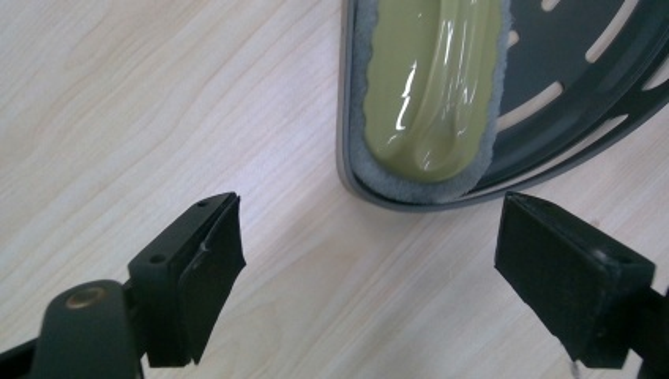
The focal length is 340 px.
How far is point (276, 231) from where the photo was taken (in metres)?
0.193

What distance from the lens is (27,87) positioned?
0.595 feet

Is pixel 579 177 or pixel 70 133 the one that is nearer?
pixel 70 133

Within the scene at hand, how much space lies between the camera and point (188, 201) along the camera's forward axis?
0.190m

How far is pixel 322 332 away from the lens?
19.7cm

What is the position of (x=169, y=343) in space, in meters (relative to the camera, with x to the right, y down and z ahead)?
(-0.032, 0.030, 0.067)

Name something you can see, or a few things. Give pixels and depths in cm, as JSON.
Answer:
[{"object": "sponge", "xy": [429, 87], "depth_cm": 15.3}, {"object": "rack", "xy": [600, 119], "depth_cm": 19.8}]

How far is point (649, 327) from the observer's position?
0.062 m

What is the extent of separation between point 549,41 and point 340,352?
0.722ft

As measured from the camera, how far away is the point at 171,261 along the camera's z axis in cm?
6.5

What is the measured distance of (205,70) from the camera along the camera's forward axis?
188 mm

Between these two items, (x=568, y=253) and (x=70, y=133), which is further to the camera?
(x=70, y=133)

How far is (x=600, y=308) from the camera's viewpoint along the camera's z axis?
6.4cm

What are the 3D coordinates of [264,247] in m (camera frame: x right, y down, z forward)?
(-0.040, 0.032, 0.193)

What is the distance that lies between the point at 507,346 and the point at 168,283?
21.1 cm

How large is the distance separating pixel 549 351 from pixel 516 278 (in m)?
0.162

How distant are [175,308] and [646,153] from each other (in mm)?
266

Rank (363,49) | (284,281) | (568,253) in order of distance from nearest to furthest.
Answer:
1. (568,253)
2. (363,49)
3. (284,281)
